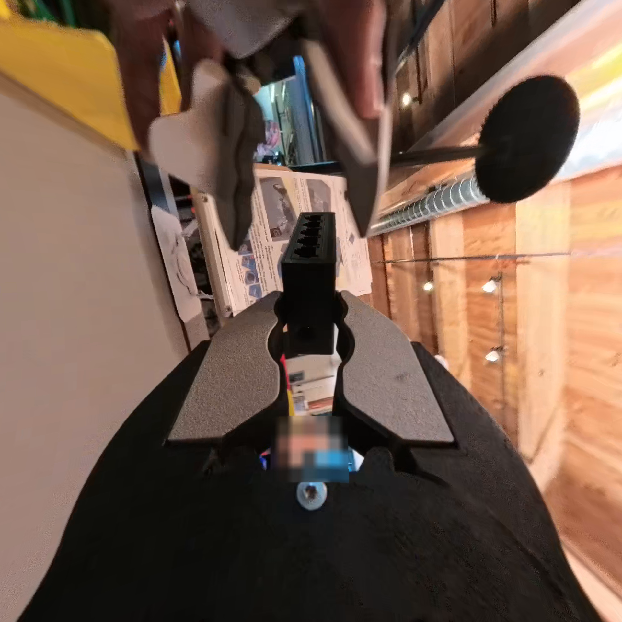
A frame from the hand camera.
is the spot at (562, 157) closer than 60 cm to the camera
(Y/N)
N

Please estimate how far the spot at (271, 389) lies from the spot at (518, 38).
379.0 cm

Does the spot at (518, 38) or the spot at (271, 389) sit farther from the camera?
the spot at (518, 38)

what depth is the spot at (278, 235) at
53.9 cm

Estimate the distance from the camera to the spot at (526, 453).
267.2 cm

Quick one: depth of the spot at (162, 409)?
7.0 cm

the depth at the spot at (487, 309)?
327.8 cm

